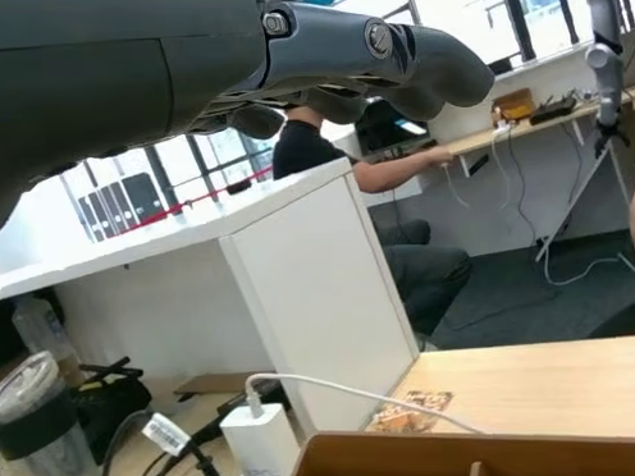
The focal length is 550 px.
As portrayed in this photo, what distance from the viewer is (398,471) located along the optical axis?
26.7cm

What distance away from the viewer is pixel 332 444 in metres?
0.283

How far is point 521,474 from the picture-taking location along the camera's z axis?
9.12 inches

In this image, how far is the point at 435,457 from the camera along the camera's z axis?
0.827 ft

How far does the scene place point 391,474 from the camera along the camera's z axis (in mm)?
270
